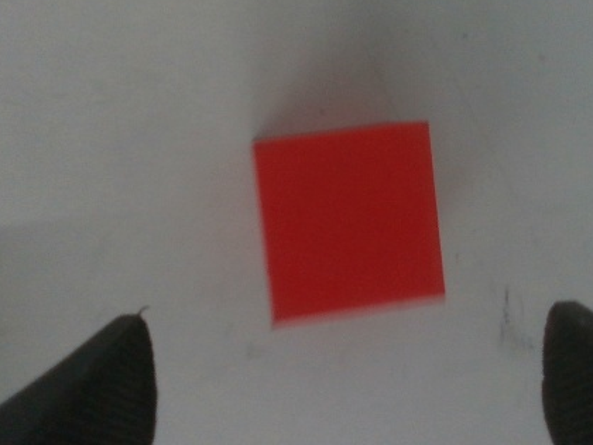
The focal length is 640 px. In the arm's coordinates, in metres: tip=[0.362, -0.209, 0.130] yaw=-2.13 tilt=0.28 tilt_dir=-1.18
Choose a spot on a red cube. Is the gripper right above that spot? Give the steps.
Red cube: pixel (349, 219)
Going straight down, the gripper lands at: (307, 274)
Offset right in the image ≈ 0.012 m
Offset up in the image ≈ 0.015 m
Image right, in the arm's axes = (cos(yaw), sin(yaw)) = (cos(-2.13), sin(-2.13)) = (-0.531, -0.848)
Image up, in the arm's axes = (-sin(yaw), cos(yaw)) = (0.848, -0.531)
Move = offset right × image right + offset up × image up = 0.012 × (-0.531, -0.848) + 0.015 × (0.848, -0.531) = (0.006, -0.018) m
Goal = tip + move = (0.362, -0.209) + (0.006, -0.018) = (0.368, -0.227) m
Distance to move = √(0.006² + (-0.018)²) = 0.019 m
Lined up (within 0.02 m)? 0.019 < 0.02, so yes
